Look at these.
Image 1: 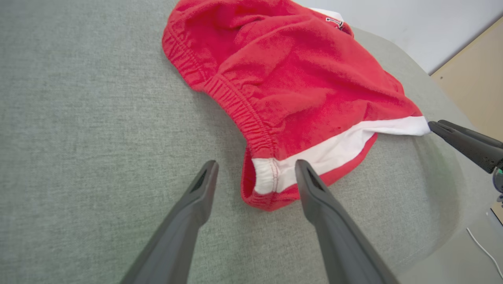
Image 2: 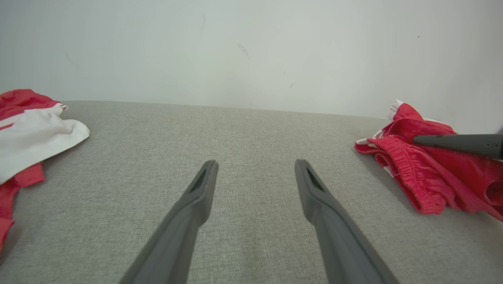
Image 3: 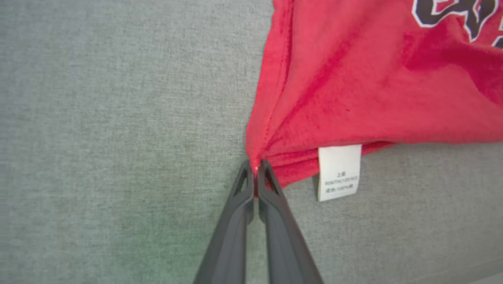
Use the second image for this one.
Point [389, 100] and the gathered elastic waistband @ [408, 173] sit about 618 mm from each other.
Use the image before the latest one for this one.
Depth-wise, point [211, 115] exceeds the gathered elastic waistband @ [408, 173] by 129 mm.
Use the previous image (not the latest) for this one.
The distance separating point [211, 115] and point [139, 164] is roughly 157 mm.
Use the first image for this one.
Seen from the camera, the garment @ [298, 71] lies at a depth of 163 mm.
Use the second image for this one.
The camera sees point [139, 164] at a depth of 210 mm.
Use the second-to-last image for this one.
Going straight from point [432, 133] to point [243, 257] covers 256 mm.
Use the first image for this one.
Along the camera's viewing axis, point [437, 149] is 265 mm out.
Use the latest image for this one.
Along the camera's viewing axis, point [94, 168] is 94 mm out.
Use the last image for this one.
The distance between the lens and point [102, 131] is 97 mm.
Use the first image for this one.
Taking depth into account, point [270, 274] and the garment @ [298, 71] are 150 mm apart.
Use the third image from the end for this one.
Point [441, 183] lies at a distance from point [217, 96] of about 296 mm.
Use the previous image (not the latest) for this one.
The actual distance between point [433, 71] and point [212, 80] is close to 777 mm.
